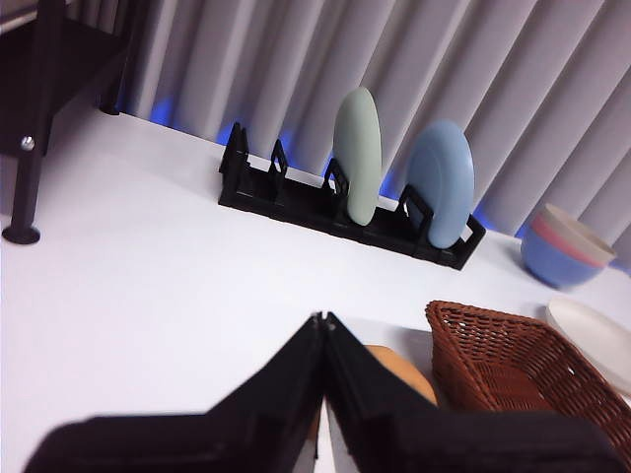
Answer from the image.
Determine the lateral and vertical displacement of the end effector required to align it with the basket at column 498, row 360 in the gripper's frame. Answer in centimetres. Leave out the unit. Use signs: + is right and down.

(19.4, 23.0)

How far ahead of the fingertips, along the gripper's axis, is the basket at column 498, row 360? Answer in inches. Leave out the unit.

11.9

